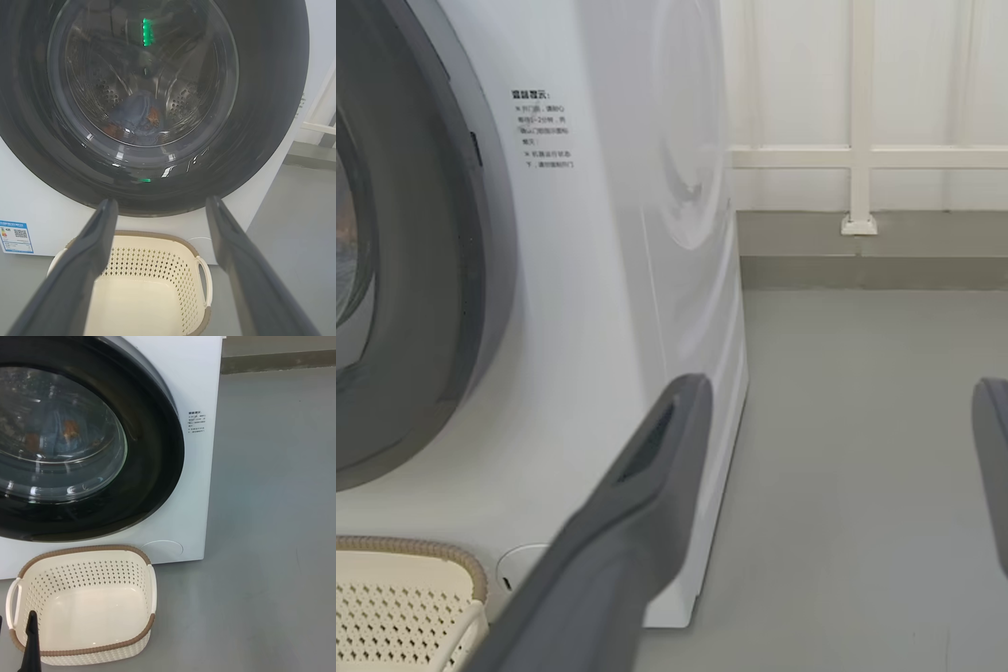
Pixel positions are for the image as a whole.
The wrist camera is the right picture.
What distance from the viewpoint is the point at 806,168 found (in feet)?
4.196

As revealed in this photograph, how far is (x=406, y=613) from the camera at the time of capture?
64.0cm

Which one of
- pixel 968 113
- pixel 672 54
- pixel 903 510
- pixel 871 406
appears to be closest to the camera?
pixel 672 54

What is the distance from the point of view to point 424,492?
592 millimetres

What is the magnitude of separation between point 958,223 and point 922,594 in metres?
0.880

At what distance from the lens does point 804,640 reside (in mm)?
617

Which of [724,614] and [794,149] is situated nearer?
[724,614]

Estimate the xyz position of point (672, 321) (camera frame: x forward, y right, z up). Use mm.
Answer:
(561, 2, 12)

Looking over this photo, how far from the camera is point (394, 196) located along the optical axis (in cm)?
42.7

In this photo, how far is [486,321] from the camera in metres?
0.448

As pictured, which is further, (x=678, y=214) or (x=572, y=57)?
(x=678, y=214)

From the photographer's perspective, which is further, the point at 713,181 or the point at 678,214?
the point at 713,181

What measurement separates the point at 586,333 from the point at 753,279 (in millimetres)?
808

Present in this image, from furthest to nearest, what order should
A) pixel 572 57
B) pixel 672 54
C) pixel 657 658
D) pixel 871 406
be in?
1. pixel 871 406
2. pixel 657 658
3. pixel 672 54
4. pixel 572 57

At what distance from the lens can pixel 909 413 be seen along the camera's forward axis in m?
0.880

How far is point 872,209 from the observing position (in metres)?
1.333

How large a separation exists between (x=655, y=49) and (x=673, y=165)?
0.095m

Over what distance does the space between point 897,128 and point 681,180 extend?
806 mm

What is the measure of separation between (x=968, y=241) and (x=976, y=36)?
1.269ft

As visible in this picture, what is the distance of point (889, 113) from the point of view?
1.201m

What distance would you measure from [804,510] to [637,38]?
21.34 inches

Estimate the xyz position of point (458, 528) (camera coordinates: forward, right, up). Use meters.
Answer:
(0.607, -0.170, -0.159)

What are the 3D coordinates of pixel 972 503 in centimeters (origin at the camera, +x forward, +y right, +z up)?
(72.3, 34.6, -19.8)
